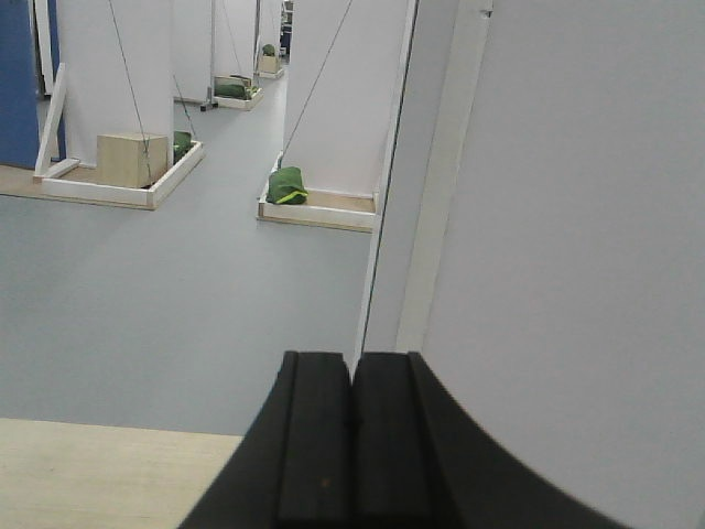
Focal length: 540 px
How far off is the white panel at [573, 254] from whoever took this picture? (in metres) 0.535 metres
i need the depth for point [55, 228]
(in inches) 91.6 inches
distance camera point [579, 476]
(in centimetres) 63.6 centimetres
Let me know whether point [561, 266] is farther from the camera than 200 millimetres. yes
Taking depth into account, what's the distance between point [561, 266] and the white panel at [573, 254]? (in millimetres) 16 millimetres
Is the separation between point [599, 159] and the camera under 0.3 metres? no
